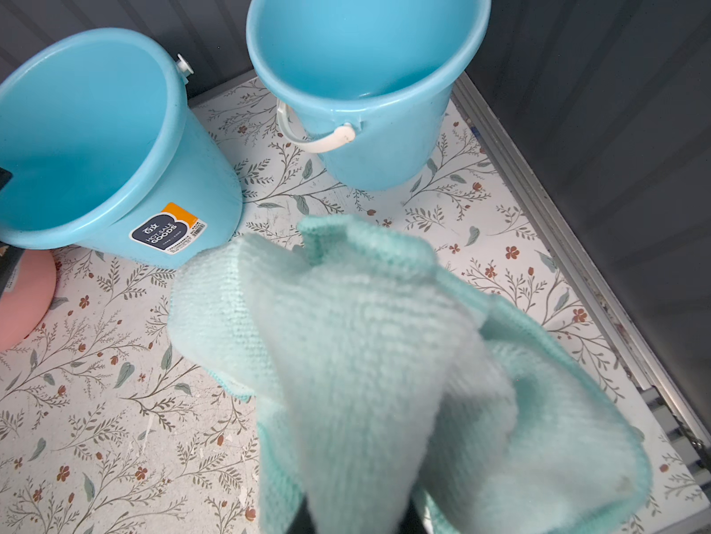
**Question:** How much distance lies between the light blue bucket at pixel column 76, row 139 and pixel column 226, row 216, point to point? Answer in a sentence.
**Answer:** It comes to 20.4cm.

**Question:** Distance from camera to the light blue bucket at pixel column 76, row 139: does it exceed 23cm?
**Answer:** Yes

**Question:** Pixel column 226, row 216 or pixel column 146, row 187: which one is nearer the camera? Answer in a sentence.
**Answer:** Pretty sure it's pixel column 146, row 187.

